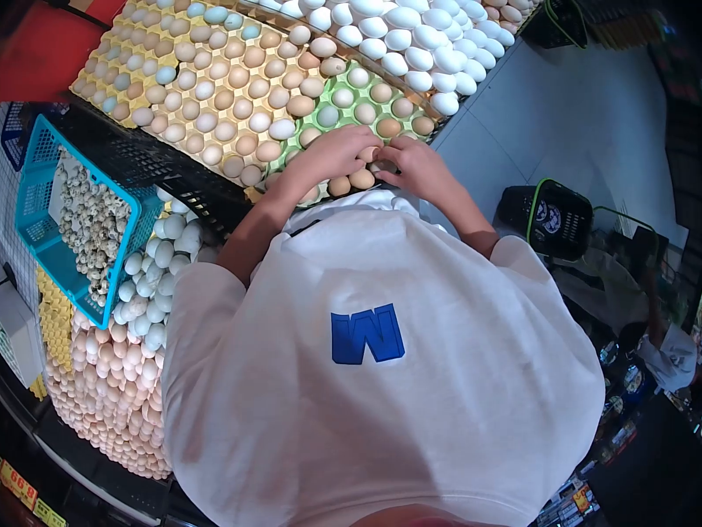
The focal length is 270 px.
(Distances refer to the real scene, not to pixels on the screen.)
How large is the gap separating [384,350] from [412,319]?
3.2 cm

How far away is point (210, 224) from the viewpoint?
0.445 metres

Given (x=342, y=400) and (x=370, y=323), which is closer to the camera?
(x=342, y=400)

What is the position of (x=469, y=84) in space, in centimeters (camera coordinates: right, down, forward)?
(21.3, -31.5, 36.4)

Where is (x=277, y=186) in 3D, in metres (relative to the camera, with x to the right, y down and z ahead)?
(-0.100, -0.106, 0.349)

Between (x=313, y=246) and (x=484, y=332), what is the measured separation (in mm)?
220

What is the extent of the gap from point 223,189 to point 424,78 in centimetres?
42.2

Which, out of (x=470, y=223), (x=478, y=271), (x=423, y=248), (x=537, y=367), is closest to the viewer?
(x=537, y=367)

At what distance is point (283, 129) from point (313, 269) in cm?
26.7

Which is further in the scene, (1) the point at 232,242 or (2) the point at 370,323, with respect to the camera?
(1) the point at 232,242

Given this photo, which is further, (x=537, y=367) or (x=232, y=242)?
(x=232, y=242)

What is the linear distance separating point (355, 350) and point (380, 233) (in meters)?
0.138

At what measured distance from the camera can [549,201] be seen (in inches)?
49.06

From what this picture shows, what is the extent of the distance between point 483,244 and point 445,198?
0.280 ft

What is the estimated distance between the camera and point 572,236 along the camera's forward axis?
3.895 ft

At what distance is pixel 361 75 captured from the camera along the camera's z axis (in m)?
0.395

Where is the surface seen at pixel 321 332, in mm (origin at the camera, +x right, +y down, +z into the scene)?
(-22, 51, 195)

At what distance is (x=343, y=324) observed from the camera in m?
0.208

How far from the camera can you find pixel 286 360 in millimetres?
184

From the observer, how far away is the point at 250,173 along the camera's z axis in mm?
418

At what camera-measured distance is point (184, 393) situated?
0.175 meters

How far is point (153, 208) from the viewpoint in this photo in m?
0.442

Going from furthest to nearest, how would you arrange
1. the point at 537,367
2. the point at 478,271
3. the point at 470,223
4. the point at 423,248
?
the point at 470,223
the point at 423,248
the point at 478,271
the point at 537,367
